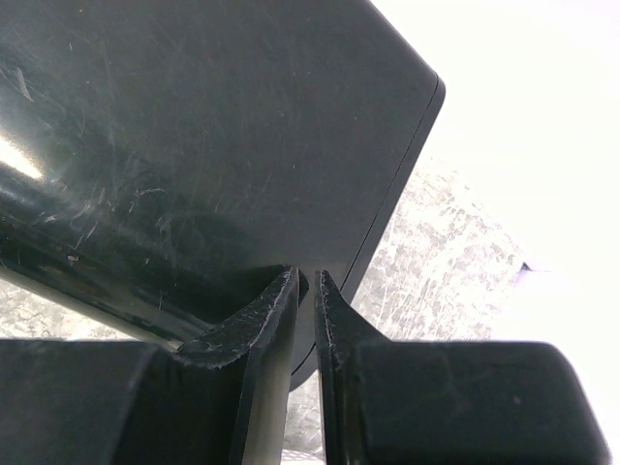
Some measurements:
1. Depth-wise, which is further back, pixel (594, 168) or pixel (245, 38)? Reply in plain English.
Pixel (594, 168) is the farther one.
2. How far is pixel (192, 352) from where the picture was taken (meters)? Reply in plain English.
That's 0.072 m.
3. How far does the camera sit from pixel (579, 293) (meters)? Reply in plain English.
Around 0.487 m.
